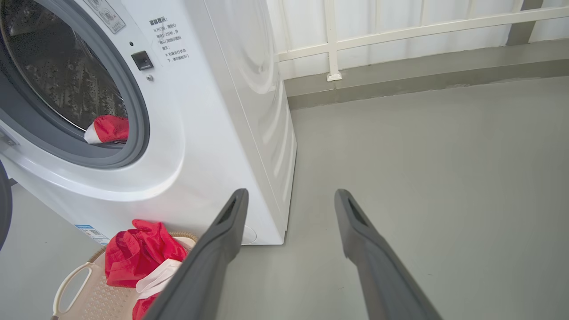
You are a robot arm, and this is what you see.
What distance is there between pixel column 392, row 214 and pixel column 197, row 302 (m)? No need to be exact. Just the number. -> 0.57
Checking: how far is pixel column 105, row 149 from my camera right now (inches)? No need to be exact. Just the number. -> 17
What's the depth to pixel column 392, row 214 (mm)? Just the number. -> 537
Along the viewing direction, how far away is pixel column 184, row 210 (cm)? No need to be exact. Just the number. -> 46
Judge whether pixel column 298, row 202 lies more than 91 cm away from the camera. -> no
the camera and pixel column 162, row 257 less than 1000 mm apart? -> yes
